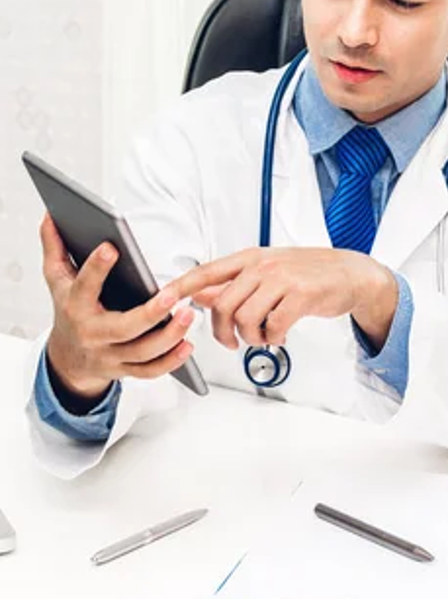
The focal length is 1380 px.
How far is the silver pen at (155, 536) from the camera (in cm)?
116.4
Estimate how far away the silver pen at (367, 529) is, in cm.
114.9
